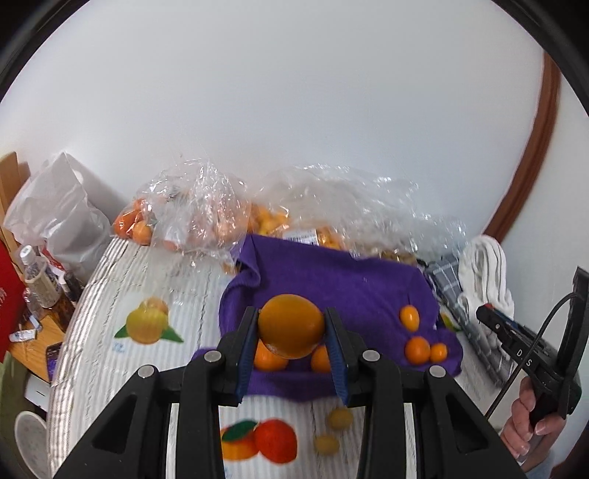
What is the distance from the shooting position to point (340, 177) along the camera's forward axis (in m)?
0.38

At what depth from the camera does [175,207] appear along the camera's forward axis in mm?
286

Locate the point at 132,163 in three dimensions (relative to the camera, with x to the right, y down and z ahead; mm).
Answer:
(-316, -183, 342)

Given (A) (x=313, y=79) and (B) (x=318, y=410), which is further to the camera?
(A) (x=313, y=79)

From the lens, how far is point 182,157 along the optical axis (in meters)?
0.35

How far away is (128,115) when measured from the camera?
0.28 meters

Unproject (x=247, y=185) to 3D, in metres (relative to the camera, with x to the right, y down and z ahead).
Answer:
(-0.073, -0.118, 0.362)

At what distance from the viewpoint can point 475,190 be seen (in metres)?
0.44

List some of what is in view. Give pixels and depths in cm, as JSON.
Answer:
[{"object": "round orange fruit", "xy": [291, 326], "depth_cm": 10.3}]

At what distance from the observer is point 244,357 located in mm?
79

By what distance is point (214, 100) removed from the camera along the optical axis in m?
0.29

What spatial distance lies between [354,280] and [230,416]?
0.28 meters

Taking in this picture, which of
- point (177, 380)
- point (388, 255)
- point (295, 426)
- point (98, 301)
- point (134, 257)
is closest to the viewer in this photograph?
point (177, 380)

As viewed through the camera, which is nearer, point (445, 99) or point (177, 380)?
point (177, 380)

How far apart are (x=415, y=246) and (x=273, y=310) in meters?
0.35

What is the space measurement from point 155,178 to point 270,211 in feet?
0.63

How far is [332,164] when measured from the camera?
38.5 cm

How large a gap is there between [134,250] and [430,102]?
592 mm
